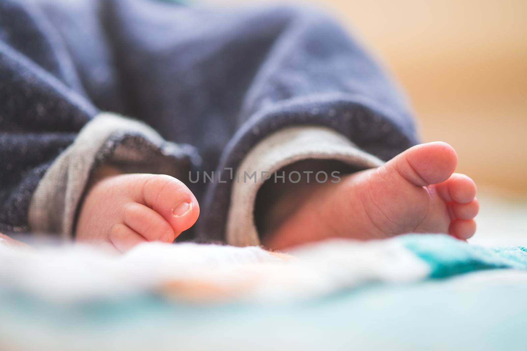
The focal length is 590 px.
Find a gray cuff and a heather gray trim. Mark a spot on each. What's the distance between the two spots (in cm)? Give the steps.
Gray cuff: at (91, 153), depth: about 18.3 cm
Heather gray trim: at (278, 160), depth: about 18.6 cm
Difference in the image plane: about 5.8 cm
Depth difference = 18.6 - 18.3 = 0.3 cm
Distance = sqrt(difference in the image plane^2 + depth difference^2) = sqrt(5.8^2 + 0.3^2) = 5.8 cm
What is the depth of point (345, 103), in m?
0.20
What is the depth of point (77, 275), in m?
0.11
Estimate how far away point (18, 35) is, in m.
0.22
